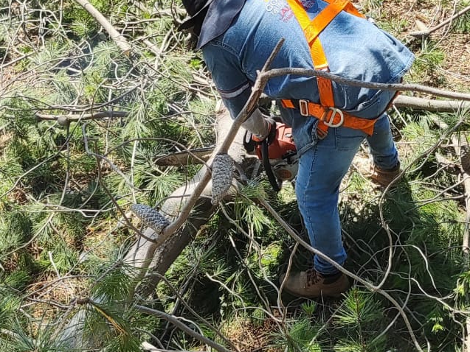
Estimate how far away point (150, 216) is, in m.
2.34
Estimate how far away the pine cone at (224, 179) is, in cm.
210.2
